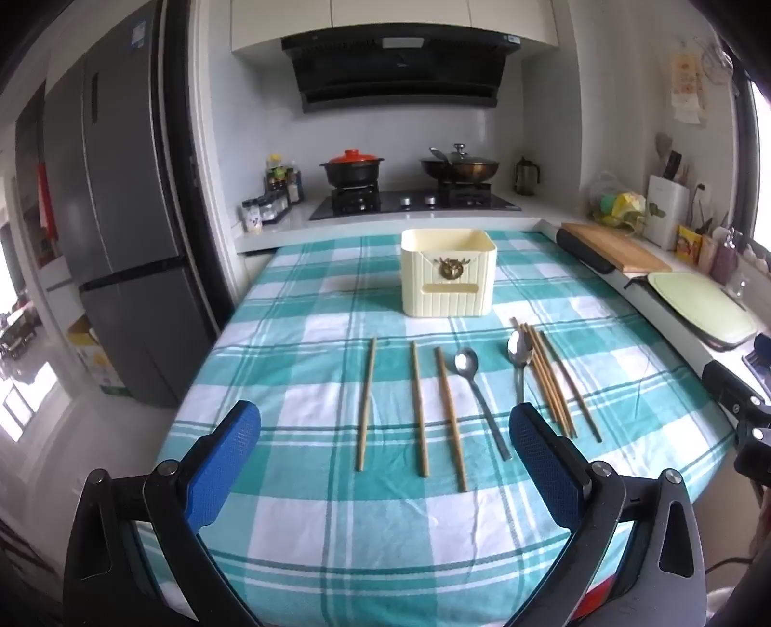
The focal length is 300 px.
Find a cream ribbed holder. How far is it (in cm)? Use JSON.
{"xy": [448, 266], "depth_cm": 46.8}
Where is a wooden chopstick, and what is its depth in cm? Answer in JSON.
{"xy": [440, 356], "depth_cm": 43.3}
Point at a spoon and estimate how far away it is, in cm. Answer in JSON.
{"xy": [467, 362], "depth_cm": 40.4}
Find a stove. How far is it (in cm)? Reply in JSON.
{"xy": [346, 201], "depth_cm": 105.6}
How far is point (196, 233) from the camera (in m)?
0.785
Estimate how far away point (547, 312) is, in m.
0.514
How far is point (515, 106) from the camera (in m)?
1.103
